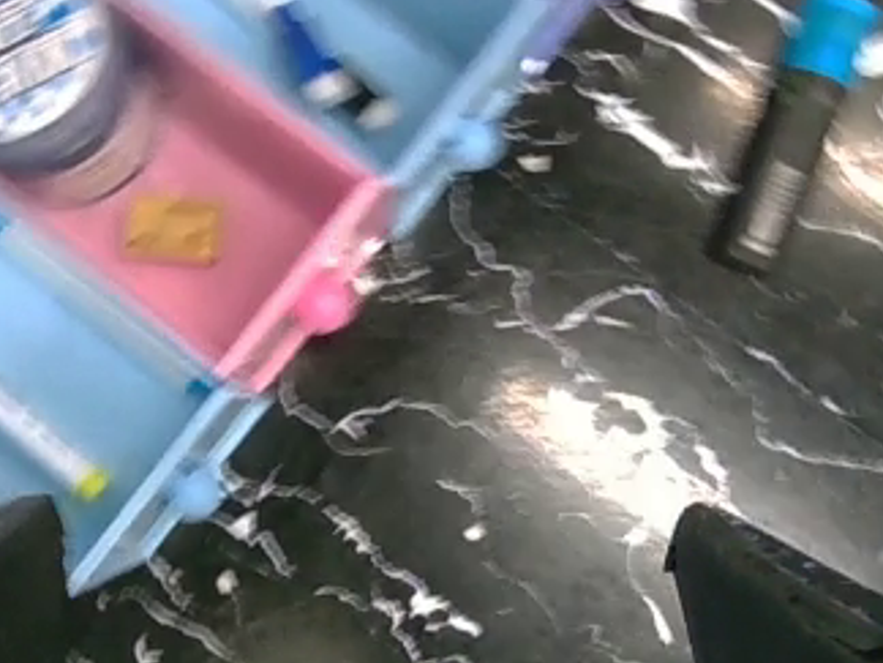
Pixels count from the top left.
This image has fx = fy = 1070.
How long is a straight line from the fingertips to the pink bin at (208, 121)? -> 10.5 inches
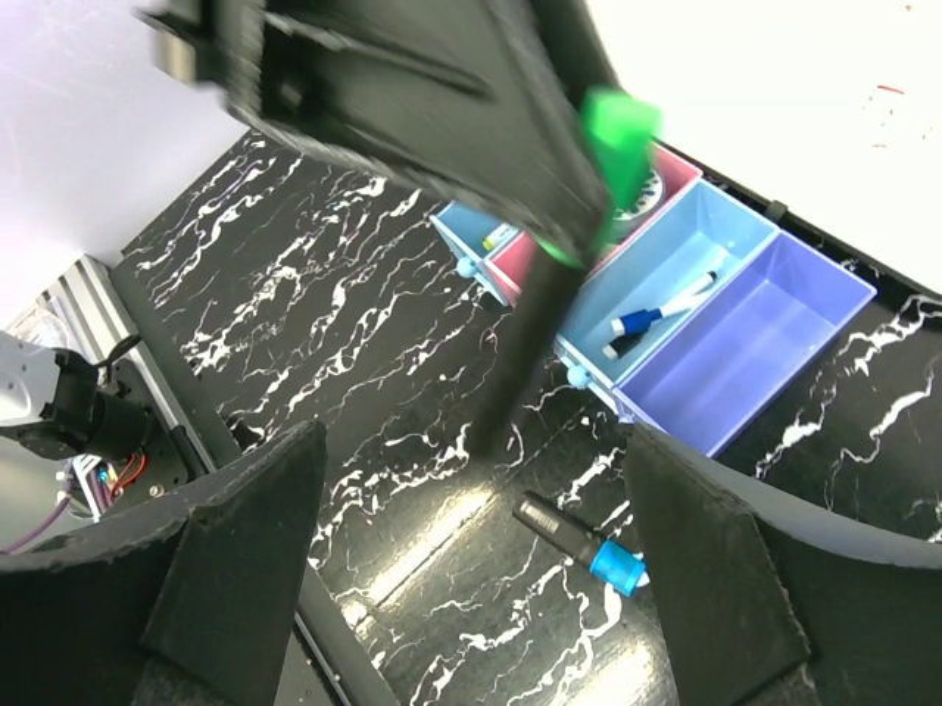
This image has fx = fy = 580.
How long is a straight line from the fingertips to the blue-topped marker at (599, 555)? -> 12.1 inches
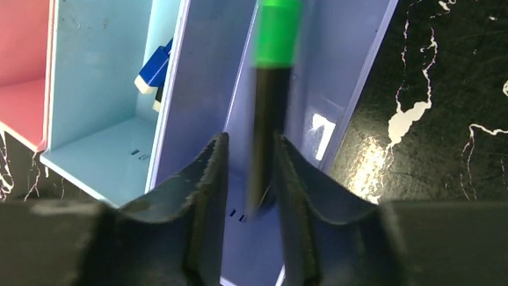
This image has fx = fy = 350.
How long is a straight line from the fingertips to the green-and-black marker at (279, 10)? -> 2.4 inches
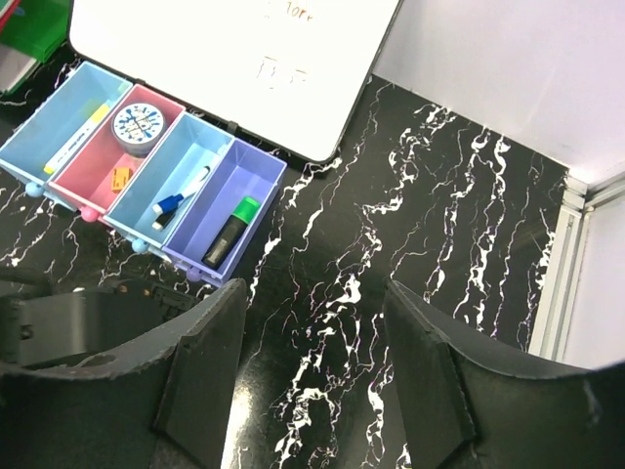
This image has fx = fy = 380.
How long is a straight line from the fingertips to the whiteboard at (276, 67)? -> 17.3 inches
